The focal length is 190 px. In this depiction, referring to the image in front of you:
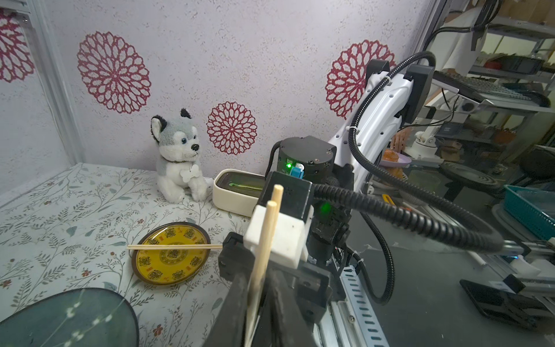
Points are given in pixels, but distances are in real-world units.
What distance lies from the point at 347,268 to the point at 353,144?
1.054ft

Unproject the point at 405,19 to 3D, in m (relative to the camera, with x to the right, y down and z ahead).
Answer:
(0.380, -0.381, 0.522)

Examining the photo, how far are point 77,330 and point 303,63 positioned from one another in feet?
2.30

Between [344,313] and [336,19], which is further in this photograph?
[336,19]

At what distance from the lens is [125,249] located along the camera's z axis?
422 mm

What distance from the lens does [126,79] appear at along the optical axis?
0.59 meters

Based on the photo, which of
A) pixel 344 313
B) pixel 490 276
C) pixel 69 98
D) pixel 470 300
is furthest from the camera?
pixel 69 98

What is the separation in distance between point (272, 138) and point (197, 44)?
336mm

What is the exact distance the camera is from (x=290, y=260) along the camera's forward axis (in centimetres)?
10.3

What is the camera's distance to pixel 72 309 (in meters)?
0.30

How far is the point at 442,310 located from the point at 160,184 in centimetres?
70.5

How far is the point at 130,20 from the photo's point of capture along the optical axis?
528mm

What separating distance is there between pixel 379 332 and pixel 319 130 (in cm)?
50.6

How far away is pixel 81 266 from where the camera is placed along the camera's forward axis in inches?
14.82

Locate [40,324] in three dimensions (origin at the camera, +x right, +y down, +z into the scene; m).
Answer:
(-0.320, 0.206, 0.276)

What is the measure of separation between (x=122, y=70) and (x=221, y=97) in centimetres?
29.8

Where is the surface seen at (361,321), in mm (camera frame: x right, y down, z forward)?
(178, 255, 353)

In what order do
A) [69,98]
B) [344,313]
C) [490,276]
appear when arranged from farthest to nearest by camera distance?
[69,98]
[490,276]
[344,313]

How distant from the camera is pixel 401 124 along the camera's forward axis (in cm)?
35.4

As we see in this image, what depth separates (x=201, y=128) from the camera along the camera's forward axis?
2.162 ft

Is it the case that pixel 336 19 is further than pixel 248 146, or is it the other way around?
pixel 248 146

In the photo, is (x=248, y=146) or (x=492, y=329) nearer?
(x=492, y=329)

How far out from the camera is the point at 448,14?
1.576ft
